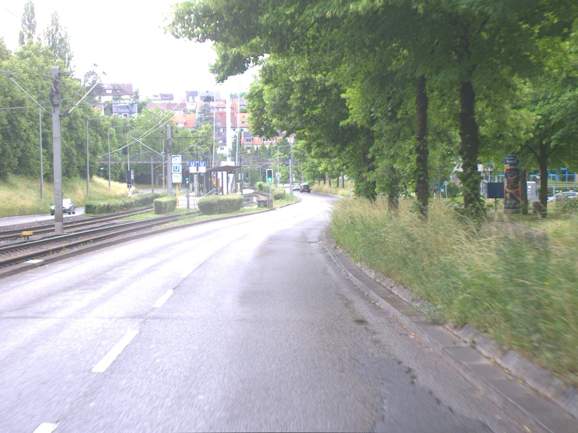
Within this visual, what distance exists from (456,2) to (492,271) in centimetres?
515

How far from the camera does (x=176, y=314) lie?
53.1ft

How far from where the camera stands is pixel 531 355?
1031cm

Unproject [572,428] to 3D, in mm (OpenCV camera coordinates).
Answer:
(1834, 1367, 8043)

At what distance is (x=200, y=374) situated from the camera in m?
10.8

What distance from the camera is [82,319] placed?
15.5m

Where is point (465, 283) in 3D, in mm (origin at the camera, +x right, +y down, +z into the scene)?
(1787, 675, 12543)

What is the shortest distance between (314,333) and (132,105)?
1517 inches

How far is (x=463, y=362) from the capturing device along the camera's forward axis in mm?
11287

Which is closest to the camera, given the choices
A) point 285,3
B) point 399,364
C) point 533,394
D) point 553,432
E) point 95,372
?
point 553,432

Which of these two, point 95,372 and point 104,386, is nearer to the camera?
point 104,386

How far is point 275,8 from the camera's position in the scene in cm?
1951

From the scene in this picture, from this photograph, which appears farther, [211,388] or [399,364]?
[399,364]

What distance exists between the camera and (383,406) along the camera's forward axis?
9.57m

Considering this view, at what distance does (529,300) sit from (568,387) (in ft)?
5.52

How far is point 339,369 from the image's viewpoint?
1134 cm

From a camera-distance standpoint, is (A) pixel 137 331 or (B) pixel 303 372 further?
(A) pixel 137 331

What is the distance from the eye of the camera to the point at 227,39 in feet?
62.7

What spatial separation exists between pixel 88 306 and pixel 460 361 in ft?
24.3

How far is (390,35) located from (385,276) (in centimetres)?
502

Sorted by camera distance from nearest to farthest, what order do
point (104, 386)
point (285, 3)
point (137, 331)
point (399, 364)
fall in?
1. point (104, 386)
2. point (399, 364)
3. point (137, 331)
4. point (285, 3)

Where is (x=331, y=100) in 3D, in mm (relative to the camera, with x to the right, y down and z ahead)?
(1391, -3821, 40987)

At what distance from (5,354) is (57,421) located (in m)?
3.91
